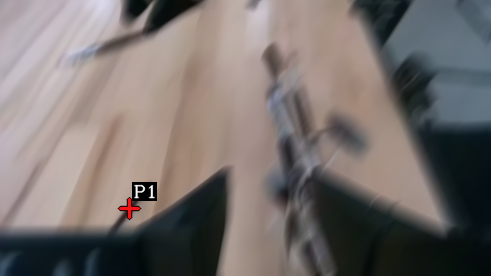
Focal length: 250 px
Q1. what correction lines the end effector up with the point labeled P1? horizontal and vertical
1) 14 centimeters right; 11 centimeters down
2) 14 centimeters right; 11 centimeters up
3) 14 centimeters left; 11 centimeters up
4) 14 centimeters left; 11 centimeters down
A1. 4) 14 centimeters left; 11 centimeters down

